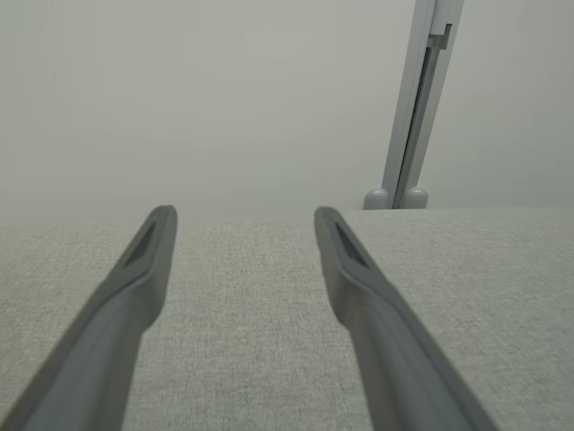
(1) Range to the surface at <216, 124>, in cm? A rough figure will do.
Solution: 54 cm
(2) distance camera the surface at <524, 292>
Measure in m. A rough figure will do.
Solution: 0.24 m
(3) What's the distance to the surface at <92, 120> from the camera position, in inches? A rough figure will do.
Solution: 20 in
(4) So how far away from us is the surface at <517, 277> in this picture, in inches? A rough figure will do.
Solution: 10 in
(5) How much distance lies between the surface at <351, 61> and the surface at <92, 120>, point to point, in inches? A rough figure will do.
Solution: 16 in
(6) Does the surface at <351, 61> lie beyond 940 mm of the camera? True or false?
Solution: false
